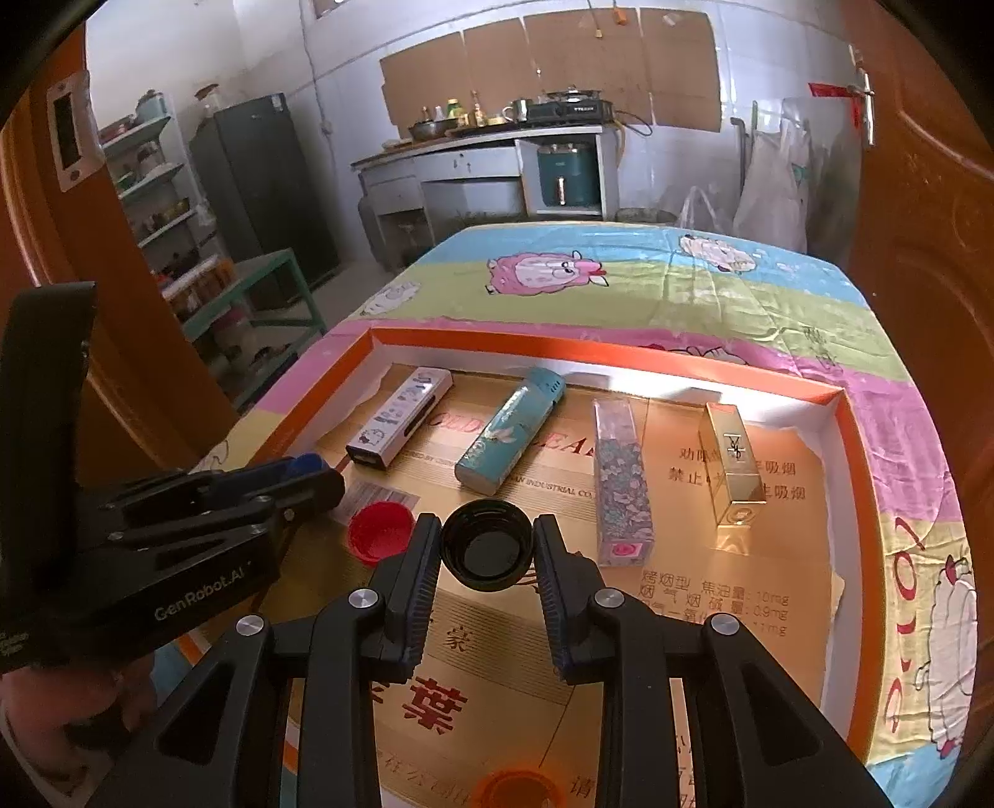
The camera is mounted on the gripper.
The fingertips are 2.9 centimetres off the table.
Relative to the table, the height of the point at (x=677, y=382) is 1.5 centimetres.
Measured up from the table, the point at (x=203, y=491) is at 5.0 centimetres.
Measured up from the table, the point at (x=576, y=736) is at 0.0 centimetres.
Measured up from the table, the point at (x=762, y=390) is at 2.0 centimetres.
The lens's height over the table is 14.4 centimetres.
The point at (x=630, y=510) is 2.1 centimetres above the table.
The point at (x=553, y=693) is 0.0 centimetres above the table.
